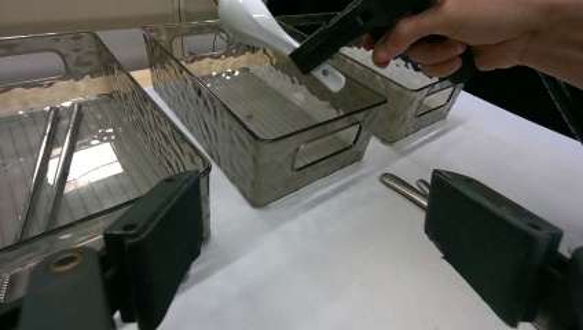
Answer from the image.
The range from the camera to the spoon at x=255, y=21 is 25.5 centimeters.
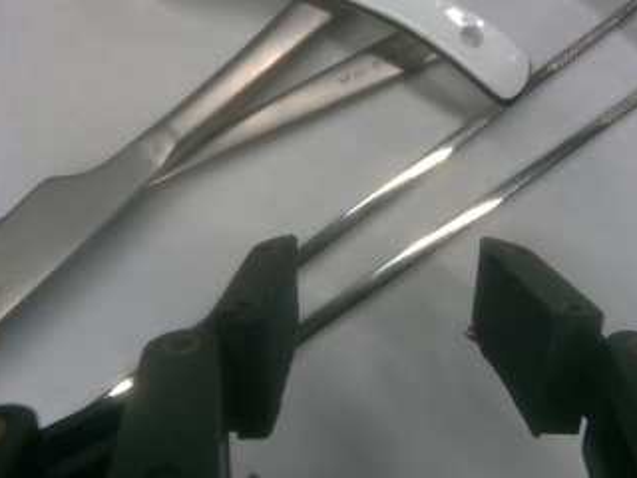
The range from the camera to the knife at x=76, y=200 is 12.1 centimeters.
